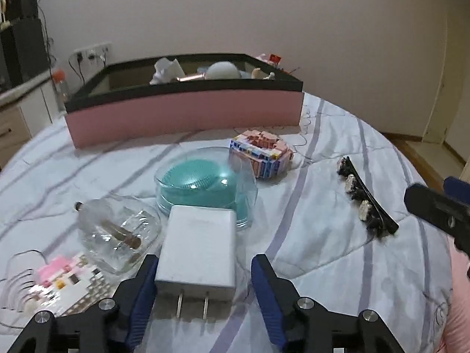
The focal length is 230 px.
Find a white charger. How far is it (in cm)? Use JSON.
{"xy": [197, 257], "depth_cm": 11.0}
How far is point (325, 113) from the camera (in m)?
0.294
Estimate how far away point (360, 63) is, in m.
1.284
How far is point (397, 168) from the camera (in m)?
0.194
